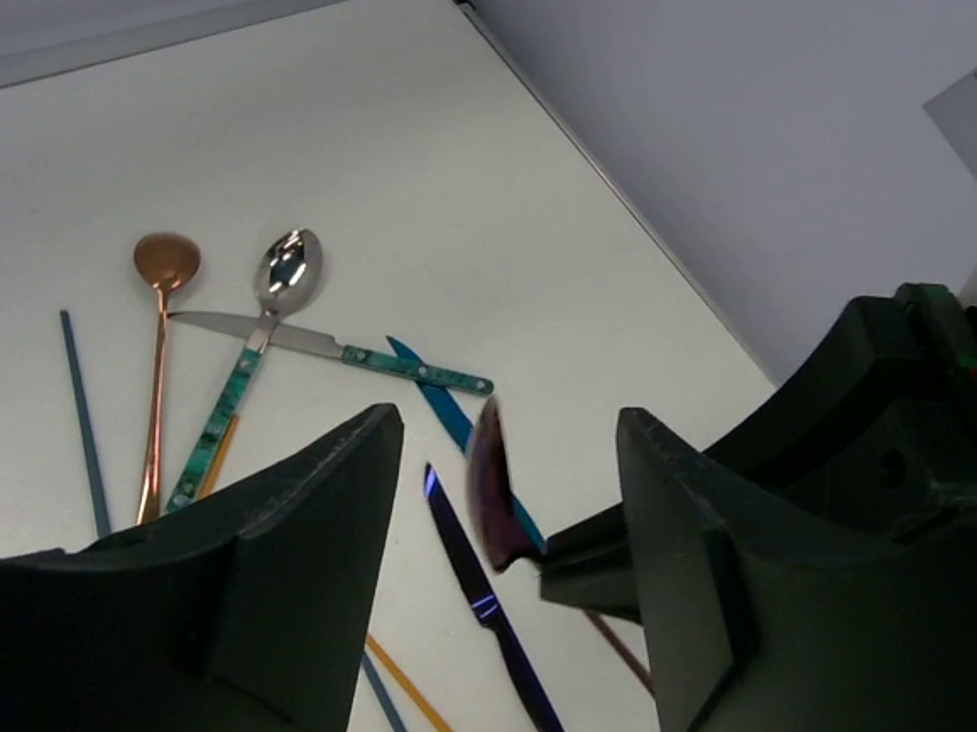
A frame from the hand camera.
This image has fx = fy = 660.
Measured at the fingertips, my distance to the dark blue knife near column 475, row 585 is 13 inches.
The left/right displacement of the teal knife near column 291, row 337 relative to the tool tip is 7 inches to the left.
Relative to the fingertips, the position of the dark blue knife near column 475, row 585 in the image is lower.
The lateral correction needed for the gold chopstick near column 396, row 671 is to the left.
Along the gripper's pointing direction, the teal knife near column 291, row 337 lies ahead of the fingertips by 8 inches.
